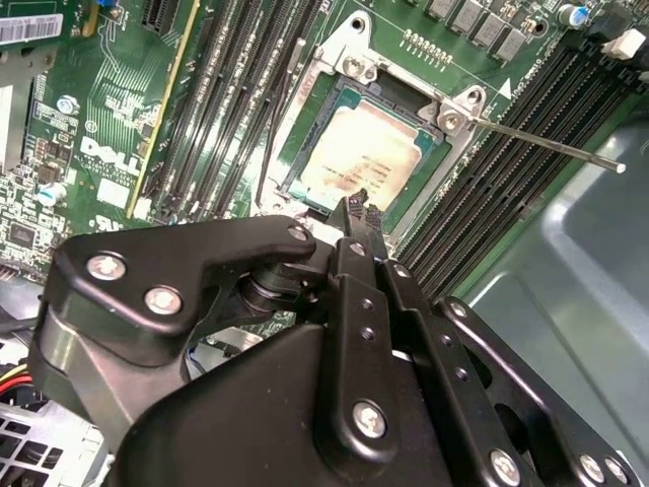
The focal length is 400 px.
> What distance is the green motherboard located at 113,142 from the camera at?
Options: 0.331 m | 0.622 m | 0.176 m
0.176 m
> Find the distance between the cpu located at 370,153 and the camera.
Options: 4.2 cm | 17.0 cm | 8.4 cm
17.0 cm
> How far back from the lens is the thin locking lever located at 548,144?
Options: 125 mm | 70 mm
125 mm
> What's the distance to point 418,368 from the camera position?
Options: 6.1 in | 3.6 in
3.6 in
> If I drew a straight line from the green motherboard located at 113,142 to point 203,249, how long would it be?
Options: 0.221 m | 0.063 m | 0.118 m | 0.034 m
0.118 m
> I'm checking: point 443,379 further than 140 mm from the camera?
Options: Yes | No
No
